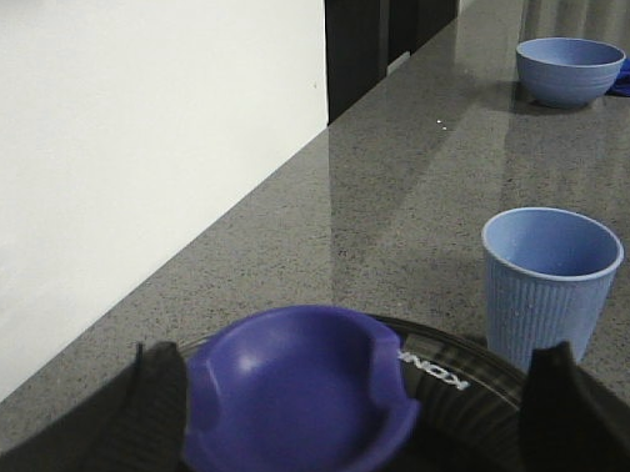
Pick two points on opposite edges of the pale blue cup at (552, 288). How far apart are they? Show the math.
Physical size ≈ 7.2 cm
Edges: (486, 291), (611, 286)
Size in pixels = sqrt((611 - 486)^2 + (291 - 286)^2) = 125 px
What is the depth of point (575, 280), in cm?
34.9
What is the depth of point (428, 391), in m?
0.207
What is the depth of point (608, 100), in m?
0.905
